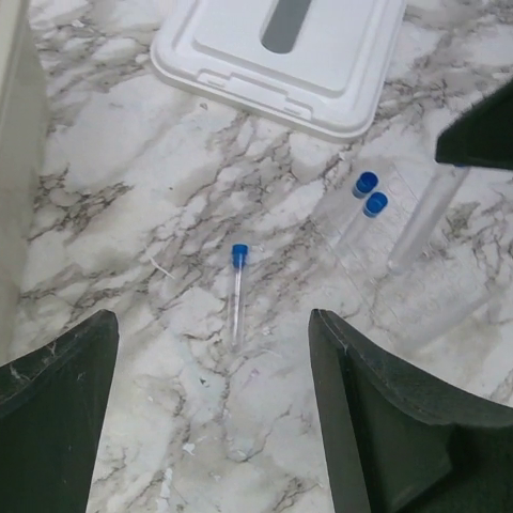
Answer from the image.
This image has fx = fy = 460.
[request] Along the gripper's pointing direction, would the blue cap at <238, 250> lie beyond a 10 cm advance? Yes or no?
[reply] Yes.
[request] which closer to fingertip, the small round blue-ended vial at <368, 181> or the white lid at <311, 86>
[reply] small round blue-ended vial
[request] Tell me the sideways offset of the blue cap at <238, 250> relative to the end effector. In centimetres, please. Round it. Count right as positive.
[reply] 1
